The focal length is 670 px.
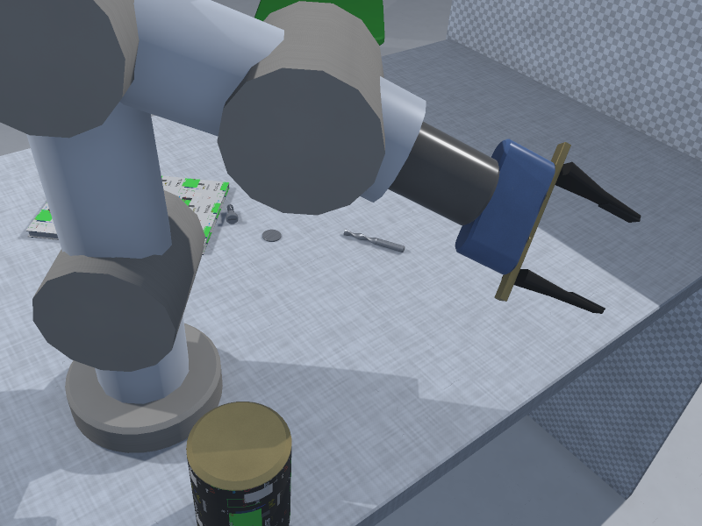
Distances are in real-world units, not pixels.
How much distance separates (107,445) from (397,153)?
36.1cm

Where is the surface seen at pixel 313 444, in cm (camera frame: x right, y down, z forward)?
(-3.4, 16.4, 60.4)

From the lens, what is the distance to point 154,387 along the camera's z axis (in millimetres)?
575

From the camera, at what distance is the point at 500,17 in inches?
49.56

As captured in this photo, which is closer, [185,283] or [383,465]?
[185,283]

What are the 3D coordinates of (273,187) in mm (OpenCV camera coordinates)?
(-51, -50, 437)

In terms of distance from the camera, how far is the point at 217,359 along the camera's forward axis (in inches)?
24.69

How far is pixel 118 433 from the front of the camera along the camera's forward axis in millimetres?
561

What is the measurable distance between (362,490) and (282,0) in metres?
2.15

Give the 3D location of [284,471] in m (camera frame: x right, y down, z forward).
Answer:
(-0.047, 0.146, 0.470)

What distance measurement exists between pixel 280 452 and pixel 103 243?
0.19 metres

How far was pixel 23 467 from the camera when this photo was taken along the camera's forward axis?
56.5 cm

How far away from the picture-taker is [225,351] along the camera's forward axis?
680mm

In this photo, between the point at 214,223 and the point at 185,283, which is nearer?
the point at 185,283

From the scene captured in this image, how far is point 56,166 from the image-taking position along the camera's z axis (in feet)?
1.41

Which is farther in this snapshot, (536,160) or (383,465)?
(383,465)

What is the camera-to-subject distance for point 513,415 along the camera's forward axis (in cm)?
65.4

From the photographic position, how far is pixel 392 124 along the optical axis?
0.43 meters

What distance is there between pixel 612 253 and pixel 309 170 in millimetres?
559

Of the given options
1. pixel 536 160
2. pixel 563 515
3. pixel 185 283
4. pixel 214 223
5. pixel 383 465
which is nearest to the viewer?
pixel 536 160

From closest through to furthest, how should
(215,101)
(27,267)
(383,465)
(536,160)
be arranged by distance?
(215,101)
(536,160)
(383,465)
(27,267)

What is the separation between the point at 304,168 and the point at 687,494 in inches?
56.06

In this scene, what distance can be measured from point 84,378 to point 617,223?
691 mm
